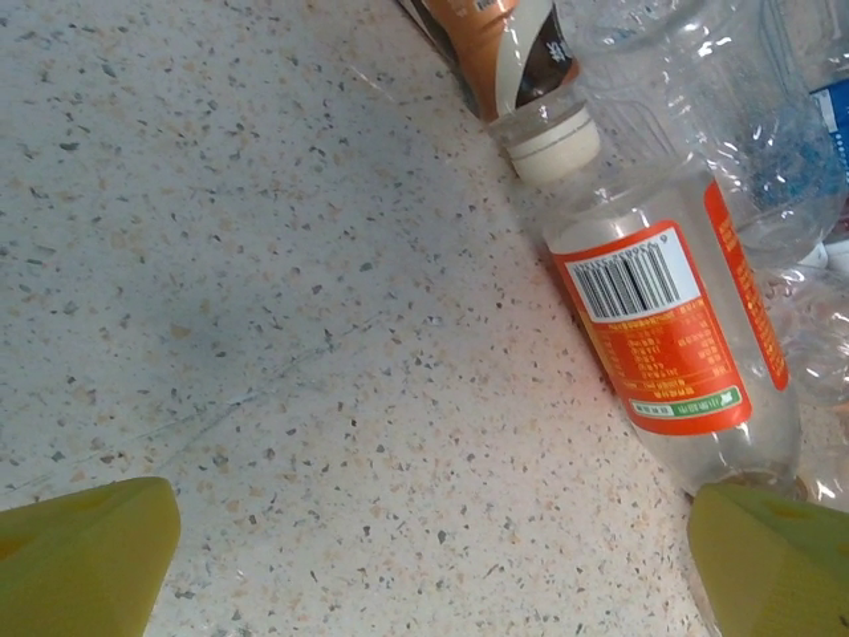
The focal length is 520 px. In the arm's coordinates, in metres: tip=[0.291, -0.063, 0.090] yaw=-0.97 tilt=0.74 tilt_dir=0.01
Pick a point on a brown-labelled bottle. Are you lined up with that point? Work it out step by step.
Brown-labelled bottle: at (511, 53)
Going straight down, the gripper lands at: (319, 452)
Gap right in the image ≈ 0.050 m
Gap up in the image ≈ 0.129 m
Image right, in the arm's axes = (cos(yaw), sin(yaw)) = (cos(-0.97), sin(-0.97)) = (0.565, -0.825)
Image up, in the arm's axes = (-sin(yaw), cos(yaw)) = (0.825, 0.565)
Move = gap right × image right + gap up × image up = 0.050 × (0.565, -0.825) + 0.129 × (0.825, 0.565) = (0.135, 0.032) m
Goal = tip + move = (0.291, -0.063) + (0.135, 0.032) = (0.426, -0.031) m
Distance to move = √(0.135² + 0.032²) = 0.139 m
Lined up (within 0.02 m)? 0.139 ≥ 0.02, so no
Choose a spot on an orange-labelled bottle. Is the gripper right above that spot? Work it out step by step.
Orange-labelled bottle: at (677, 332)
Going straight down, the gripper lands at: (319, 452)
Gap right in the image ≈ 0.099 m
Gap up in the image ≈ 0.039 m
Image right, in the arm's axes = (cos(yaw), sin(yaw)) = (cos(-0.97), sin(-0.97)) = (0.565, -0.825)
Image up, in the arm's axes = (-sin(yaw), cos(yaw)) = (0.825, 0.565)
Move = gap right × image right + gap up × image up = 0.099 × (0.565, -0.825) + 0.039 × (0.825, 0.565) = (0.088, -0.060) m
Goal = tip + move = (0.291, -0.063) + (0.088, -0.060) = (0.379, -0.123) m
Distance to move = √(0.088² + (-0.060)²) = 0.107 m
Lined up (within 0.02 m)? 0.107 ≥ 0.02, so no
